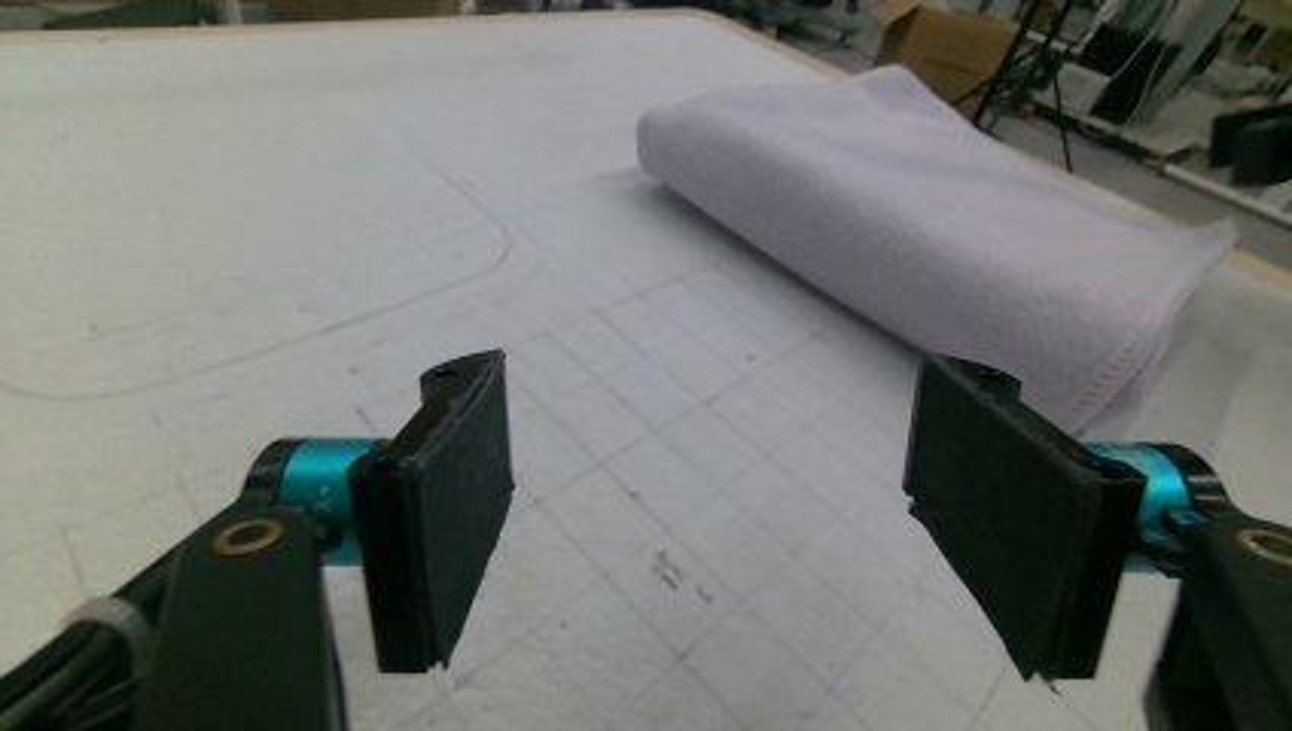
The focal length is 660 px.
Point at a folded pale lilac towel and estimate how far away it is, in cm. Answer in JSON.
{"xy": [930, 214], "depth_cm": 22.2}
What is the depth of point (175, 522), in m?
0.133
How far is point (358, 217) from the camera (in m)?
0.226
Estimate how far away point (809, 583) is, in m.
0.151
